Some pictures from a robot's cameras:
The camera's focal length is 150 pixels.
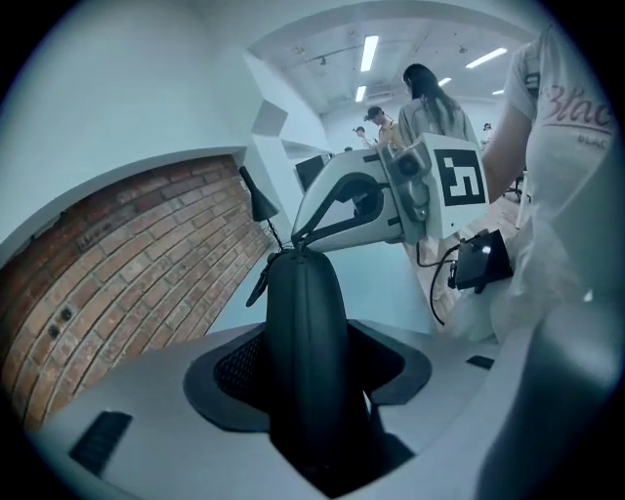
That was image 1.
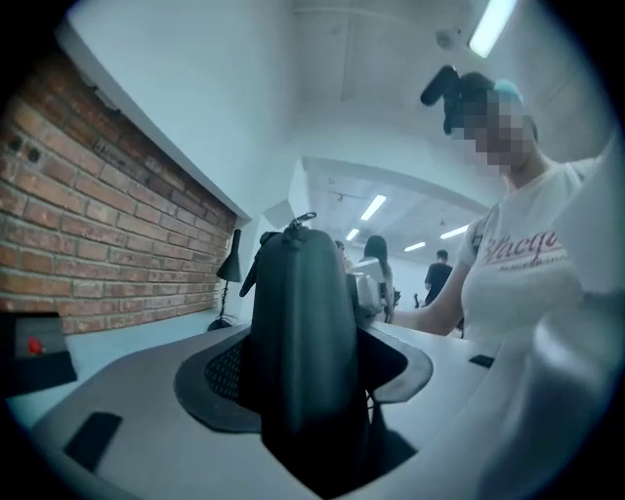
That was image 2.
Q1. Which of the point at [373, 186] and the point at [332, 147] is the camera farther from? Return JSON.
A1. {"result": "point at [373, 186]"}

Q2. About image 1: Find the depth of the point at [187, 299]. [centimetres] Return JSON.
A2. {"result_cm": 46.8}

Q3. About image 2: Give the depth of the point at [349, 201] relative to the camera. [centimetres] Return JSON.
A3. {"result_cm": 287.6}

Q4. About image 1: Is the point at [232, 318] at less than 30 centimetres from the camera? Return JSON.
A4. {"result": false}

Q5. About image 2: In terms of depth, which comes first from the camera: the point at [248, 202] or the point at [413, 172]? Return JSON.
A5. {"result": "point at [248, 202]"}

